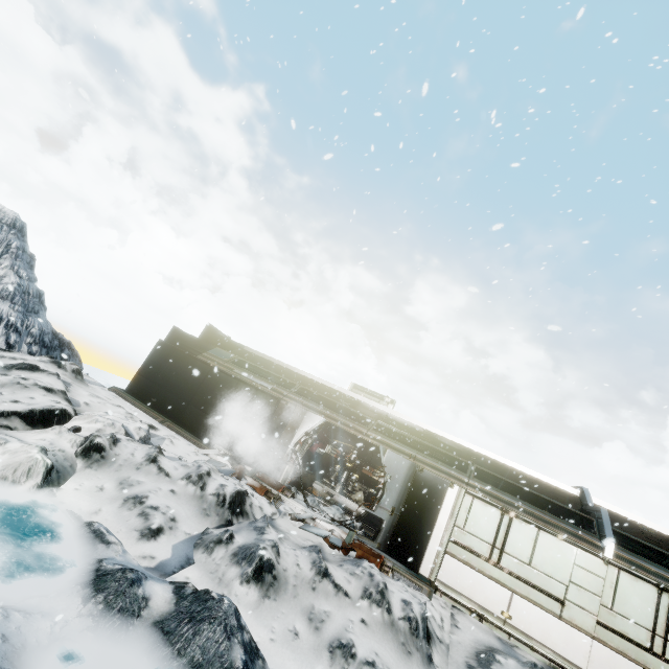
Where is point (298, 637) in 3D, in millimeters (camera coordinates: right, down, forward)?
(-606, 5089, 5625)

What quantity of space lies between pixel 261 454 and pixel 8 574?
8172 mm

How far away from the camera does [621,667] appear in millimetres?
7824

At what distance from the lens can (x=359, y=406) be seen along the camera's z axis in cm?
1461

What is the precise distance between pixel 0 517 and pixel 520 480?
1392 cm

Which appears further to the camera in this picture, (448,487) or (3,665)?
(448,487)

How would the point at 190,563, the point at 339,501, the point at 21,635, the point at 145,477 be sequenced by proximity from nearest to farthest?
the point at 21,635, the point at 190,563, the point at 145,477, the point at 339,501

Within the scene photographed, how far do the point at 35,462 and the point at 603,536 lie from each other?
13900 millimetres

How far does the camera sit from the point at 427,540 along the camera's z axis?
997 cm

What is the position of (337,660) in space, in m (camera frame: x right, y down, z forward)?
(0.04, 5.29, 5.43)

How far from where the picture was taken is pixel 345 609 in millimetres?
6418

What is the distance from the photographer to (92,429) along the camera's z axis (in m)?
8.68

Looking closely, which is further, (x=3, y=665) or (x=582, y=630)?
(x=582, y=630)

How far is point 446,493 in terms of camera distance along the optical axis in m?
10.3

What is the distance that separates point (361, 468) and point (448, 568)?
27.8ft

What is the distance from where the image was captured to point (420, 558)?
9828 millimetres

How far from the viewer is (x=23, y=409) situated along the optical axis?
8180 mm

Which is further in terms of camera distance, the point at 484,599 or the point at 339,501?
the point at 339,501

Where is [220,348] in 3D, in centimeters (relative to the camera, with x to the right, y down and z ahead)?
(-556, 68, 1623)

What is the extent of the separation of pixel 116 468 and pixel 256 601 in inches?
175

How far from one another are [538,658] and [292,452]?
8374 millimetres

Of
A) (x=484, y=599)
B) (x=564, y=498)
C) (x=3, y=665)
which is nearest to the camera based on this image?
(x=3, y=665)

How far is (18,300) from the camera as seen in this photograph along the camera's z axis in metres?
13.2
